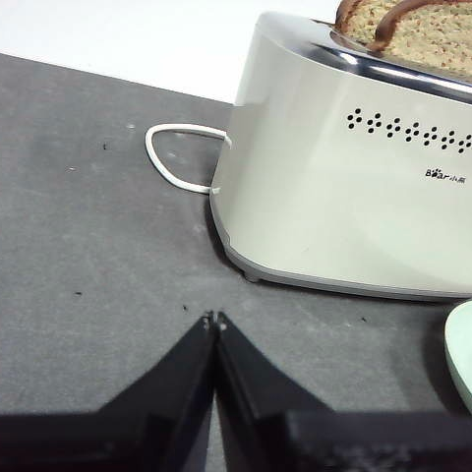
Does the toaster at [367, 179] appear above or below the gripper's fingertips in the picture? above
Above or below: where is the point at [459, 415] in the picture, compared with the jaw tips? below
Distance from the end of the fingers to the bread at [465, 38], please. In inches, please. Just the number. 10.9
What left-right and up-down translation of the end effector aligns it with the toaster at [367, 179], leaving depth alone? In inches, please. 4.1 right; 0.1 up
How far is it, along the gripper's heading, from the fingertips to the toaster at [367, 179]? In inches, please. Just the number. 7.2
